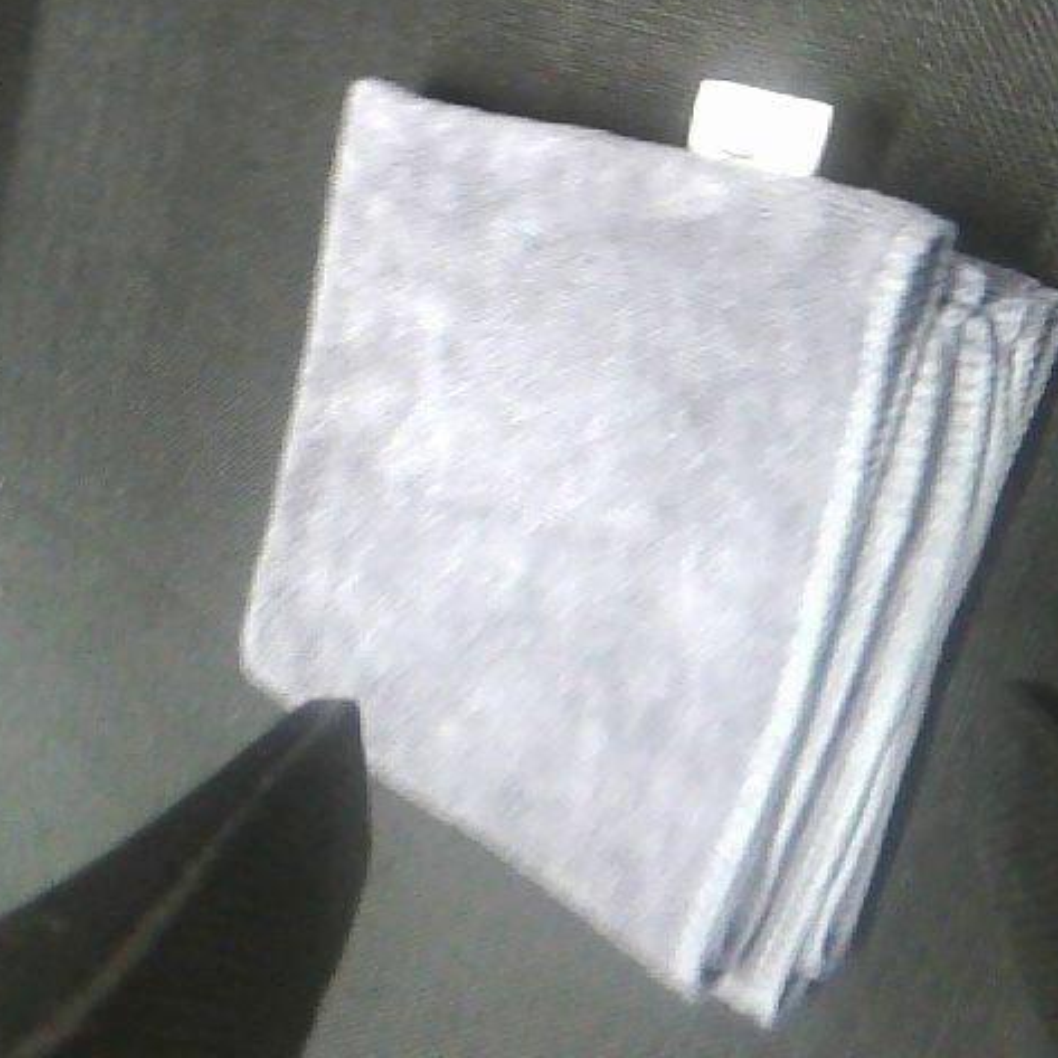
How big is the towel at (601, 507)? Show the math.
Physical size ~ 15.6 cm
Edge pixels: (484, 841), (723, 162)
Size in the image = sqrt((723 - 484)**2 + (841 - 162)**2) = 720 px
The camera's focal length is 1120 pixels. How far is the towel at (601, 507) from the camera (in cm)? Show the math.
Distance = focal length * physical size / size in the image = 1120 * 15.6 / 720 = 24.3 cm
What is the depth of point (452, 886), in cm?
29.1
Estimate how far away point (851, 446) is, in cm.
20.3
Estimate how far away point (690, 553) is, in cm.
22.4
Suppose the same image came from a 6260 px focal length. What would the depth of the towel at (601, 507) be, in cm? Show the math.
Distance = focal length * physical size / size in the image = 6260 * 15.6 / 720 = 135.6 cm
